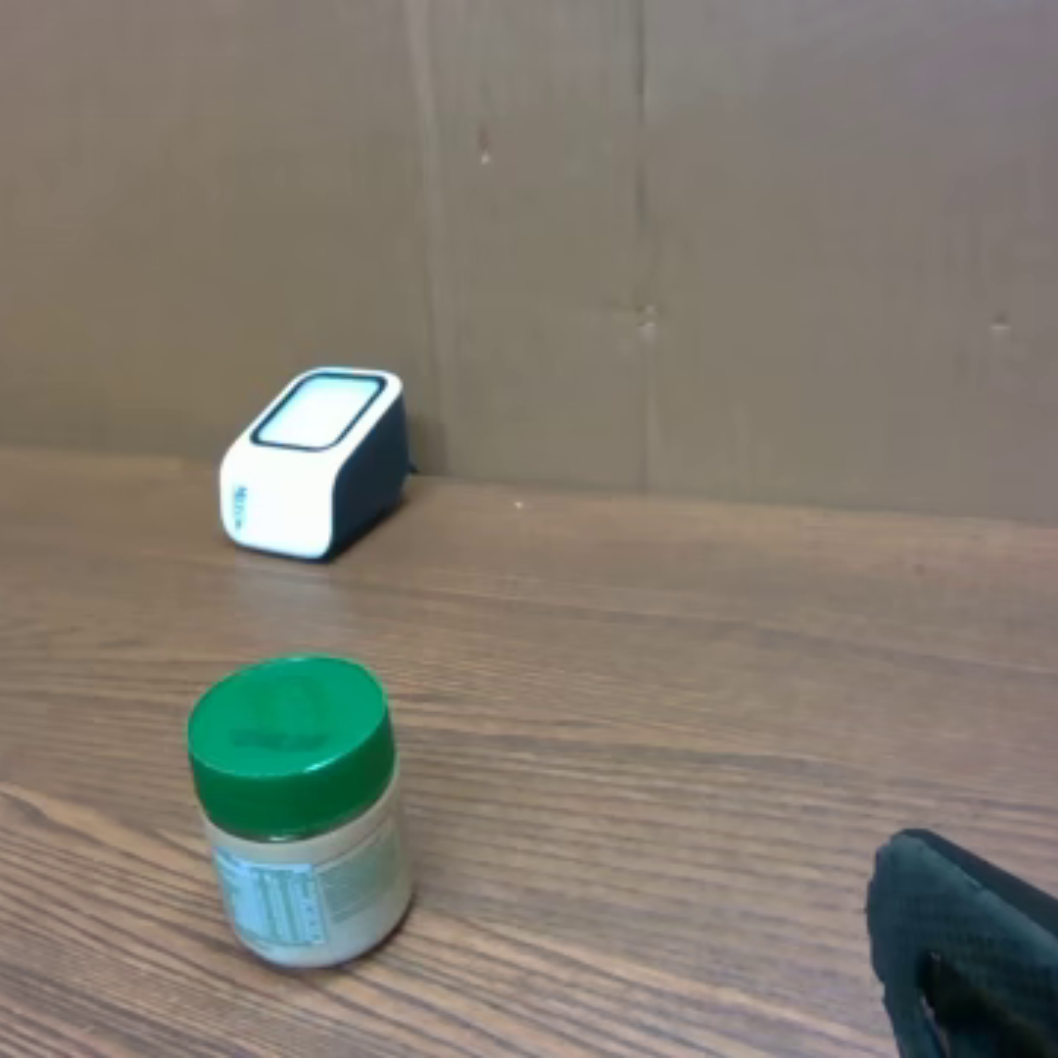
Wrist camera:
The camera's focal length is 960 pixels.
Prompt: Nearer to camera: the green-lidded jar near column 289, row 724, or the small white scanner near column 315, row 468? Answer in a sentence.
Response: The nearer to the camera, of the green-lidded jar near column 289, row 724 and the small white scanner near column 315, row 468, is the green-lidded jar.

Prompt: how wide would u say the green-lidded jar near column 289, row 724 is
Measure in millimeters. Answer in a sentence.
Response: The real-world width of the green-lidded jar near column 289, row 724 is close to 61 mm.

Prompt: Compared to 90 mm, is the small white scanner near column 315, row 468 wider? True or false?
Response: True

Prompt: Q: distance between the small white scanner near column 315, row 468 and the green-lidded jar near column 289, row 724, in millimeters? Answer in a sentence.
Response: The segment joining the small white scanner near column 315, row 468 and the green-lidded jar near column 289, row 724 has a length of 296 mm.

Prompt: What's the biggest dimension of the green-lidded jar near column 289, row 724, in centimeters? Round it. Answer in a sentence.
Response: Tip to tip, the green-lidded jar near column 289, row 724 measures about 10 cm.

